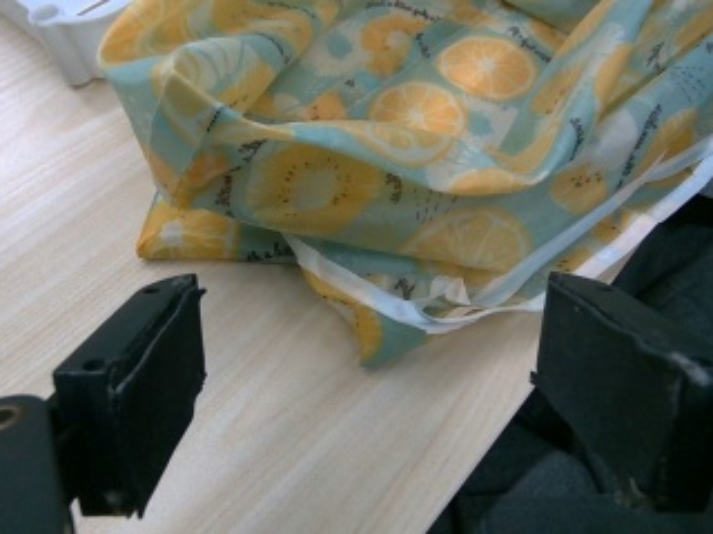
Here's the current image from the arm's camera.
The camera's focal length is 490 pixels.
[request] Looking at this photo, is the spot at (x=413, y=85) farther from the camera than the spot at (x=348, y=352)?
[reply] yes
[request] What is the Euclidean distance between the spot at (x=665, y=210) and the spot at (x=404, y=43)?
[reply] 0.155 m
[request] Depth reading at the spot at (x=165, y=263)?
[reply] 0.196 m
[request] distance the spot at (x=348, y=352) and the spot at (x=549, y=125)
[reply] 0.105 m
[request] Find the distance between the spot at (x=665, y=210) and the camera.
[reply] 0.198 m
